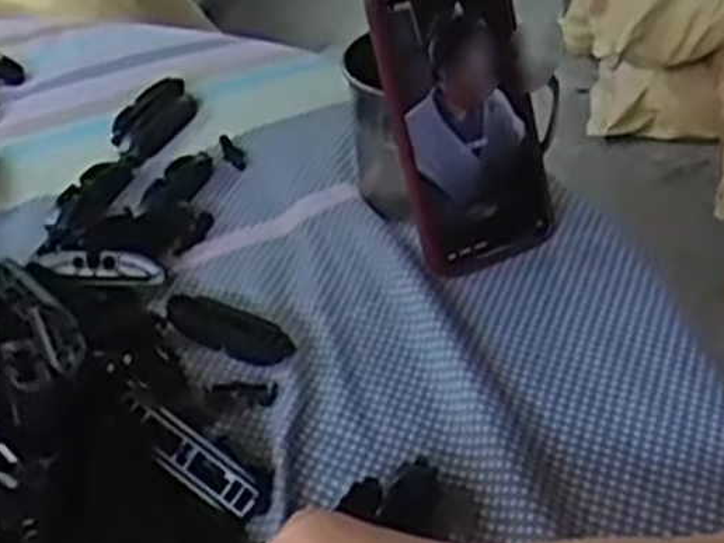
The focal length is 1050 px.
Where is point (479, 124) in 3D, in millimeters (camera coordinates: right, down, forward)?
(62, -78, 552)

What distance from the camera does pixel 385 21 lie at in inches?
20.60

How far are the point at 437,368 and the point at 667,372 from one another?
10.8 centimetres

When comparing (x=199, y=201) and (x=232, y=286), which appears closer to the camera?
(x=232, y=286)

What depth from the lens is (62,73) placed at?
828 millimetres

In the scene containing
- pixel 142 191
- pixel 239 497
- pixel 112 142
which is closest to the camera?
pixel 239 497

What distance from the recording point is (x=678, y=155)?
7.255ft

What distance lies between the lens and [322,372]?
20.21 inches

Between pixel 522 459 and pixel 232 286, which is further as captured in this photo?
pixel 232 286

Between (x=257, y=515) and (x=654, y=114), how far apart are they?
6.401 feet

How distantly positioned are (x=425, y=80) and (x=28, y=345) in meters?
0.234

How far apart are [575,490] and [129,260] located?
0.902 feet

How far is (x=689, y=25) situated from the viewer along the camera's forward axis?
7.065 ft

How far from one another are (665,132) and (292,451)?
76.36 inches

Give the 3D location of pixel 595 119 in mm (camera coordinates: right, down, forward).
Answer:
(527, -342, 2332)

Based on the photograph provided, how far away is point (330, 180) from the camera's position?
636mm

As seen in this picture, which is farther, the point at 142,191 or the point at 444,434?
the point at 142,191

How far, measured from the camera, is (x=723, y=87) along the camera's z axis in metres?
2.050

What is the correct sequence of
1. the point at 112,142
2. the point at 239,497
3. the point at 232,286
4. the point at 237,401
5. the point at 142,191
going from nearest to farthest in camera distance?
the point at 239,497, the point at 237,401, the point at 232,286, the point at 142,191, the point at 112,142

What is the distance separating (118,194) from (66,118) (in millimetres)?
127

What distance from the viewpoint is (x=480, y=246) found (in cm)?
56.4

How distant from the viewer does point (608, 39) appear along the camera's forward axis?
2.062m

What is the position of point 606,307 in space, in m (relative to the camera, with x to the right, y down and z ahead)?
(0.125, 0.019, 0.528)
